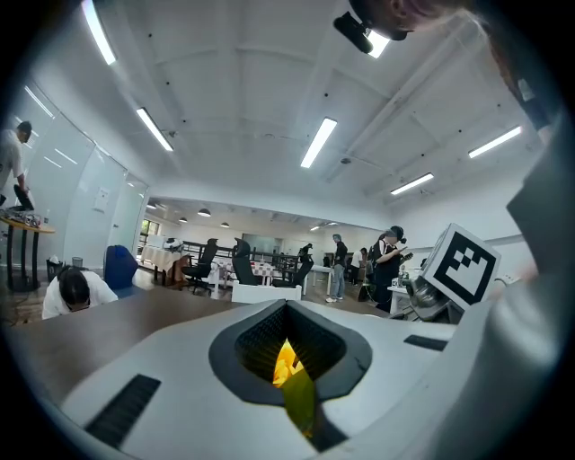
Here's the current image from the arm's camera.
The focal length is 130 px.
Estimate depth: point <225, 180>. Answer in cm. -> Around 344.0 centimeters.
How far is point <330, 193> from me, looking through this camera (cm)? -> Roughly 397.4 centimeters.
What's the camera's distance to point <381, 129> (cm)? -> Maybe 192.4 centimeters.
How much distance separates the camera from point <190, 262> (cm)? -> Depth: 247.9 centimeters.
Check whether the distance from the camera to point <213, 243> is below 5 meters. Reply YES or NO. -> YES
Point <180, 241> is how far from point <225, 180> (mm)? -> Around 2017 millimeters, point to point.
